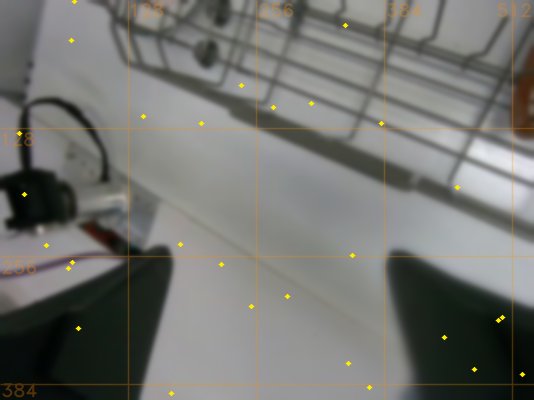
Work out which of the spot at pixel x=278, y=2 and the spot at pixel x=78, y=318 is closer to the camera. The spot at pixel x=78, y=318, I think.
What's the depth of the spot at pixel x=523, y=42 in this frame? It's 332 mm away.
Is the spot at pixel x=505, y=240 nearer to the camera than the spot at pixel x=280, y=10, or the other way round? Looks like the spot at pixel x=505, y=240.
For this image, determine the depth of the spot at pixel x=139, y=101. Looks like 546 mm.
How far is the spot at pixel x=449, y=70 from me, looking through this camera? Roughly 366 mm from the viewpoint.
